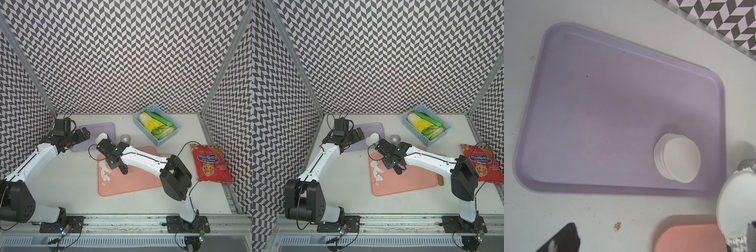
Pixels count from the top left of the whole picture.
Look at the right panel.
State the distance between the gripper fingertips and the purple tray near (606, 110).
8 in.

